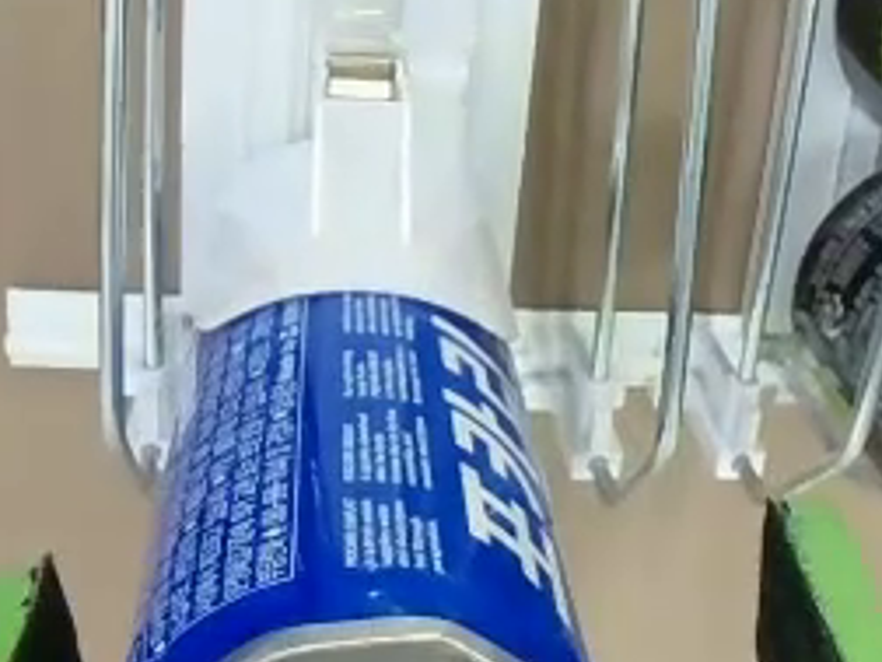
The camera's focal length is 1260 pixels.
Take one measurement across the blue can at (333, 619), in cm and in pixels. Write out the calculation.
Physical size ≈ 4.5 cm
Edges: (141, 619), (575, 619)
Size in the image = 575 - 141 = 434 px
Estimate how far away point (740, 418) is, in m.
0.244
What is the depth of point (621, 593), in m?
0.284
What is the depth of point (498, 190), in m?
0.240
